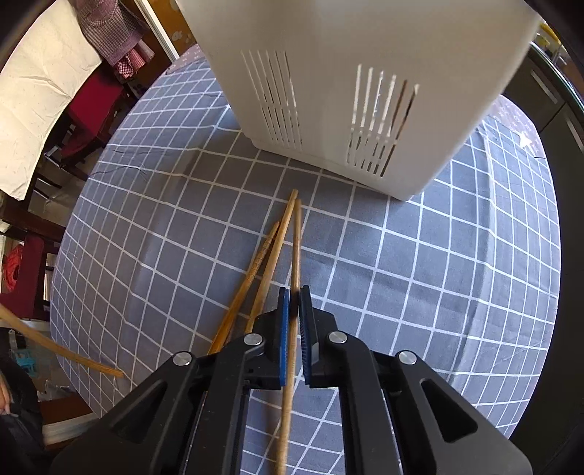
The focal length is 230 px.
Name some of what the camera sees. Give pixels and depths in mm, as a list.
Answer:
- bin (365, 91): 70 mm
- table (438, 263): 128 mm

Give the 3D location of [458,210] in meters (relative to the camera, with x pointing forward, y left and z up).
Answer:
(0.133, -0.127, 0.023)

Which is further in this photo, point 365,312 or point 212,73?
point 212,73

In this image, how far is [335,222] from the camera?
0.474ft

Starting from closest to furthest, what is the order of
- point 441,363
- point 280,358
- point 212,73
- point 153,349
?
point 280,358 < point 441,363 < point 153,349 < point 212,73

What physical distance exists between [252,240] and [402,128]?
0.113 m

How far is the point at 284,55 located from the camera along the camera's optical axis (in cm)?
6.8

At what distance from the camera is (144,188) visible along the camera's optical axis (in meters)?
0.179

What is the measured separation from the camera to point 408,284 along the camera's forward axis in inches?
5.04

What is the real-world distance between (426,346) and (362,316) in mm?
51

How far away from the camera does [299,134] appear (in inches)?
4.80

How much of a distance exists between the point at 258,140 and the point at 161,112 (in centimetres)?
16.6

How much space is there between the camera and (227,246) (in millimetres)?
151

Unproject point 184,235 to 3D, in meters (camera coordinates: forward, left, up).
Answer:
(0.159, 0.080, 0.004)

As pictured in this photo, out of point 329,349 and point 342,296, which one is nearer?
point 329,349

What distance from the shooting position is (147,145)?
0.640 ft

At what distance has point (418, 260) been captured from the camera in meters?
0.131
